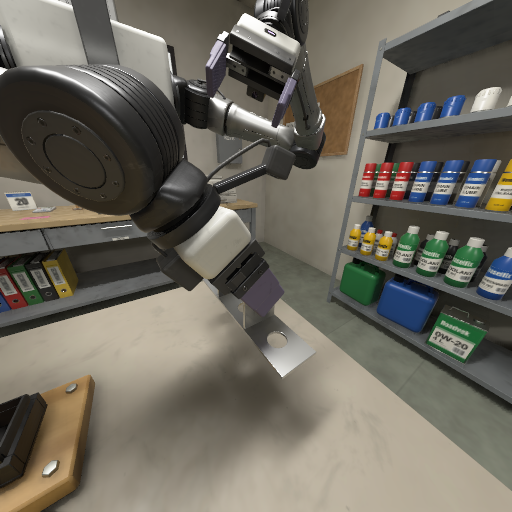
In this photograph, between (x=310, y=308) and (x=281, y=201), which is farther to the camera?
(x=281, y=201)

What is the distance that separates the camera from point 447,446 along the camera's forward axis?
0.594ft

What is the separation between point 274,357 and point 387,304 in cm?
140.0

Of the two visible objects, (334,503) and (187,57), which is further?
(187,57)

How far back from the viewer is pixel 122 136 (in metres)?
0.089

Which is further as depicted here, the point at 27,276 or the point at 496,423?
the point at 27,276

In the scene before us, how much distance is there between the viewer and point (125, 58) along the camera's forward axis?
443 mm

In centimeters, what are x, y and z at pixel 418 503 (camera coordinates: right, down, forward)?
(13.1, 20.0, 15.0)

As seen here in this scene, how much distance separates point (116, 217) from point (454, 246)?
2.106m

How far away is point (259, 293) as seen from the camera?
0.179 meters

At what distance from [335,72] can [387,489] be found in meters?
2.343

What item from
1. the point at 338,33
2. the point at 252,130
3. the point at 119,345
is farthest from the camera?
the point at 338,33

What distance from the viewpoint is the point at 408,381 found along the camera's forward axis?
40.28 inches

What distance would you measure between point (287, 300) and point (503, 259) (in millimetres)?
1231

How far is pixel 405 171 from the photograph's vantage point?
1.019 metres

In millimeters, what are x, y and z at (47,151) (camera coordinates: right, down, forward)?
(-104, -52, 93)

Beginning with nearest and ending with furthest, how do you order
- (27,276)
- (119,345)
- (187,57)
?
(119,345)
(27,276)
(187,57)

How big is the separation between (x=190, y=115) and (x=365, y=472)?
809mm

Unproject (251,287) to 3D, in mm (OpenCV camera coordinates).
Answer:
(-4, 29, 170)

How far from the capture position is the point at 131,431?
0.189 meters

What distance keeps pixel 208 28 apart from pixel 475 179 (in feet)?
8.349

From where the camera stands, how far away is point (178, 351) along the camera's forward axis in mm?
274

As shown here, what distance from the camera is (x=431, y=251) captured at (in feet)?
3.258
